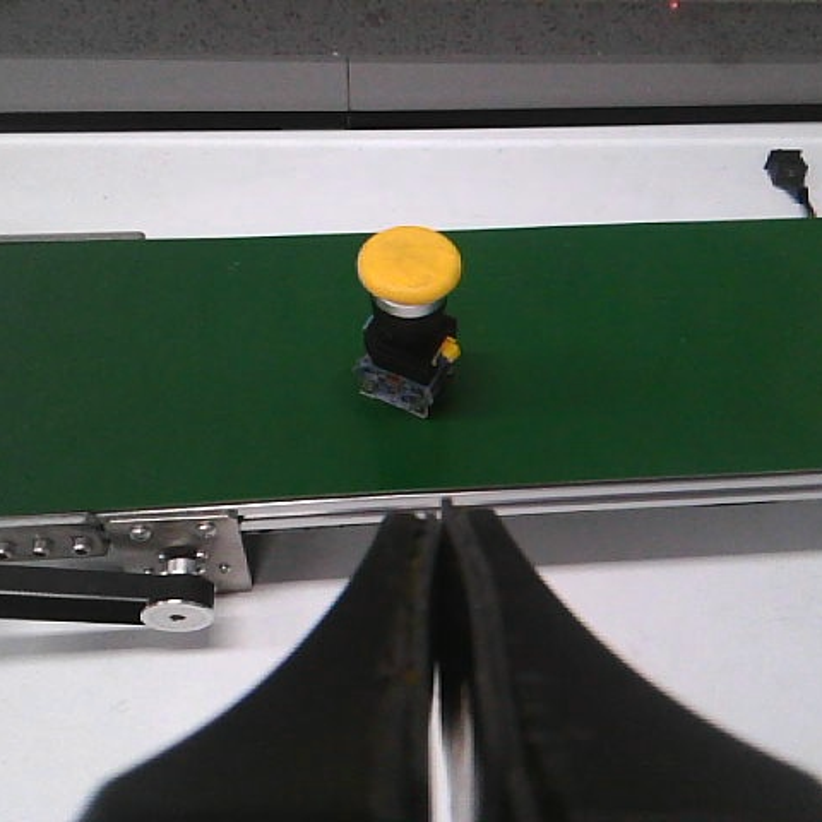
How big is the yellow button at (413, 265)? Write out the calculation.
Real span ≈ 3.7 cm
Edges: (357, 265), (461, 265)
Apparent span = 461 - 357 = 104 px
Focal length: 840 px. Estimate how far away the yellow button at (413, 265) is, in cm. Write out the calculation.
Depth = focal length × real span / apparent span = 840 × 3.7 / 104 = 29.9 cm
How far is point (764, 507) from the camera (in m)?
0.410
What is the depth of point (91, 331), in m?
0.375
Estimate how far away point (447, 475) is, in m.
0.334
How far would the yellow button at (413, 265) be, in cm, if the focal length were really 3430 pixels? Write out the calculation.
Depth = focal length × real span / apparent span = 3430 × 3.7 / 104 = 122.0 cm
